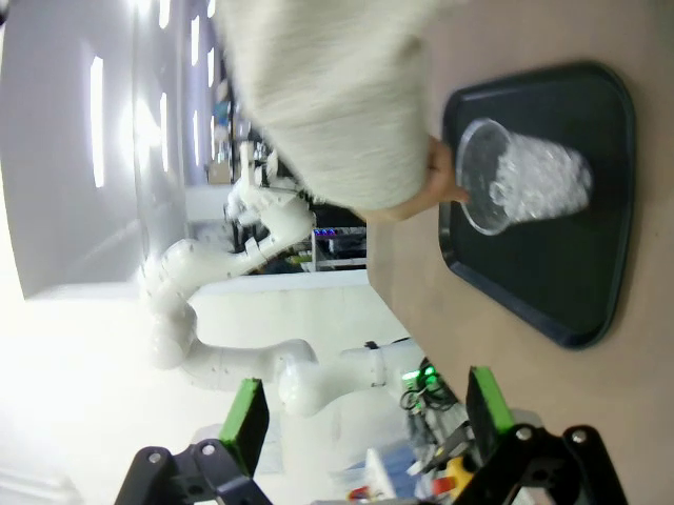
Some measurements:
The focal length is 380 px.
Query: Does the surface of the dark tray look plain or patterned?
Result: Plain, with no pattern
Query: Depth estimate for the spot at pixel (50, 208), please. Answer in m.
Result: Estimated at 2.181 metres.
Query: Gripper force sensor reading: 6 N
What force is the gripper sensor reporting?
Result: 6 N
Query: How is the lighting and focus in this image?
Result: Bright, overexposed in places, and slightly blurry
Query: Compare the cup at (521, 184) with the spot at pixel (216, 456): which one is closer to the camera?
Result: The spot at pixel (216, 456) is the nearer one.
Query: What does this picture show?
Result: A person's hand reaches toward a clear cup of small transparent pieces on a dark tray, with a white robot arm in the background and black and green gripper fingers at the edge.
